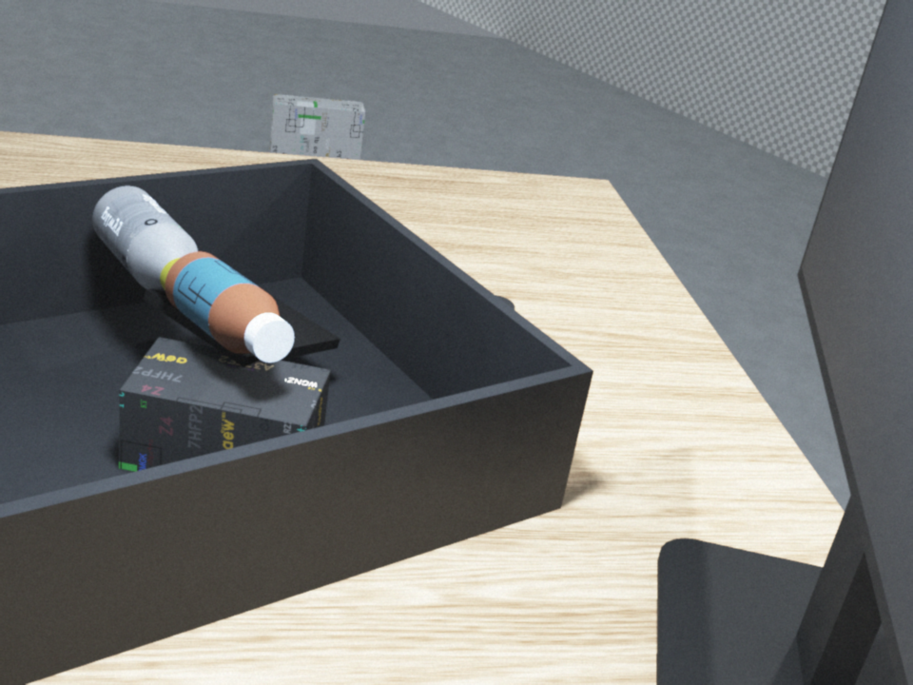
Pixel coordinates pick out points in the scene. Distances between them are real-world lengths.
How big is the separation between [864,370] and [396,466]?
0.957ft

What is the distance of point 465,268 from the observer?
1.192m

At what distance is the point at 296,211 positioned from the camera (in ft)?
3.521

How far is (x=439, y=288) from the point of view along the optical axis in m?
0.920

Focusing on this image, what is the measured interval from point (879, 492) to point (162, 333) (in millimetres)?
608

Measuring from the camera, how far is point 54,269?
37.88 inches

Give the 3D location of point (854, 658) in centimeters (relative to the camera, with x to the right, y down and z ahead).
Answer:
(23.8, 18.9, 69.1)

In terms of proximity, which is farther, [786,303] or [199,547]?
[786,303]

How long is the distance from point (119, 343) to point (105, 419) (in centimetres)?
11.2

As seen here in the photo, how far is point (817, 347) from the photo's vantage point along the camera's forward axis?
822mm

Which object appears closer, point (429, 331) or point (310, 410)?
point (310, 410)

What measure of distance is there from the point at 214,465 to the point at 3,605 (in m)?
0.130

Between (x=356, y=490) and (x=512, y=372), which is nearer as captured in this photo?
(x=356, y=490)

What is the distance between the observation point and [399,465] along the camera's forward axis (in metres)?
0.732

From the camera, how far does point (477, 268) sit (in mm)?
1196

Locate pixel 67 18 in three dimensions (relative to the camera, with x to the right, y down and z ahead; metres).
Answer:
(-1.571, -1.310, 4.678)

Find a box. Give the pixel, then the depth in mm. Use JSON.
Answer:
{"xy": [211, 403], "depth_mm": 784}

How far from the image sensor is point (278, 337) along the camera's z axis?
2.512 ft
